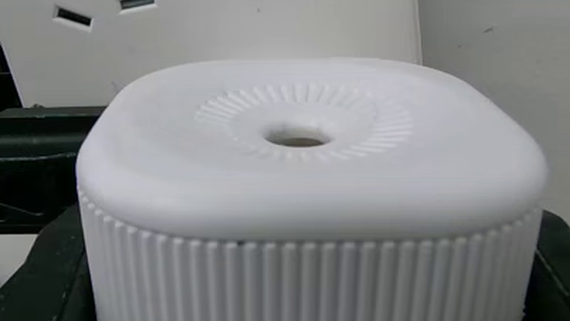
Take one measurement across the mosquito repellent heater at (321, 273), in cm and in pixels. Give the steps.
True span ≈ 5.1 cm
Edge pixels: (91, 273), (529, 273)
Apparent span = 529 - 91 = 438 px
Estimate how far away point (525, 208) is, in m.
0.06
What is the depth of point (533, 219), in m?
0.06
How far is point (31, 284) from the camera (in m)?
0.07
